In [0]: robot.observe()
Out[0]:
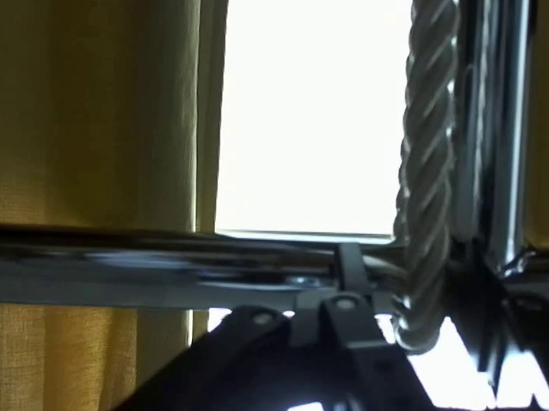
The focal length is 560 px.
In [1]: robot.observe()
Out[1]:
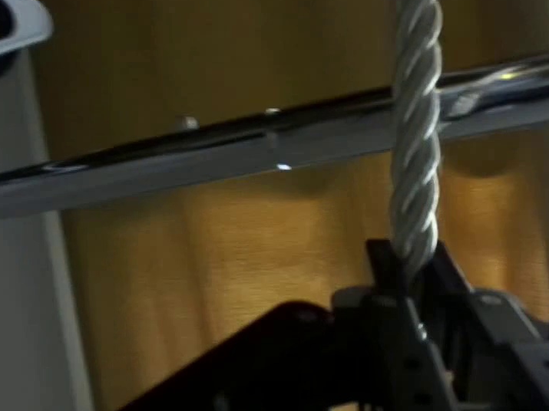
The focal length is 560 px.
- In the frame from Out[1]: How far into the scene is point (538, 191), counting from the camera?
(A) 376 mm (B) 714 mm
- (B) 714 mm
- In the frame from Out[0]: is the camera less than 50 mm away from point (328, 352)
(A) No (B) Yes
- (A) No
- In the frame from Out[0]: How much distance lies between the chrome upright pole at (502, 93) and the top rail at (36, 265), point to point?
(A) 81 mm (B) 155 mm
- (B) 155 mm
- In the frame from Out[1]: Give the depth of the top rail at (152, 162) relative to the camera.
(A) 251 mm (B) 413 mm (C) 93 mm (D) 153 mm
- (A) 251 mm
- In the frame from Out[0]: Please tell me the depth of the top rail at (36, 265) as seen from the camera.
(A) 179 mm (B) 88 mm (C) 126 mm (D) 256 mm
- (A) 179 mm
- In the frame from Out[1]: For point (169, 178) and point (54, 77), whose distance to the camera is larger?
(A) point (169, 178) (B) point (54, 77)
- (B) point (54, 77)
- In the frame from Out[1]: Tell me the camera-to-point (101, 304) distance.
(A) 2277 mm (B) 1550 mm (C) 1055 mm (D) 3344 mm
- (C) 1055 mm
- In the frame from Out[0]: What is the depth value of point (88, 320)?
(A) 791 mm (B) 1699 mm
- (A) 791 mm
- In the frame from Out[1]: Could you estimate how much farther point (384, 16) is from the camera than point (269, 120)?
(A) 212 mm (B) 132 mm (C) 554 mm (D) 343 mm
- (C) 554 mm
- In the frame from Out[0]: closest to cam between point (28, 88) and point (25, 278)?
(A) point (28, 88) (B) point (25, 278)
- (B) point (25, 278)
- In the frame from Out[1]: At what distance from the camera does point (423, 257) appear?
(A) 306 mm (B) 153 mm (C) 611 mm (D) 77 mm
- (B) 153 mm
